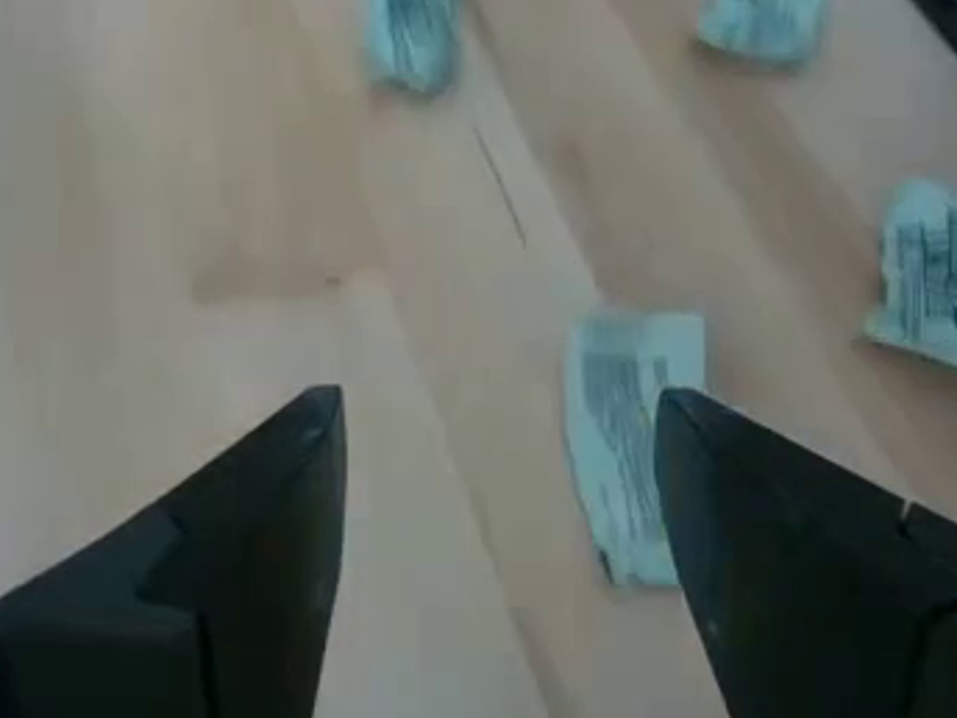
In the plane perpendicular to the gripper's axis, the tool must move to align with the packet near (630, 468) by 31 millimeters to the right and 43 millimeters down.
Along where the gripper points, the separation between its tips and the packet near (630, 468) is 58 millimeters.
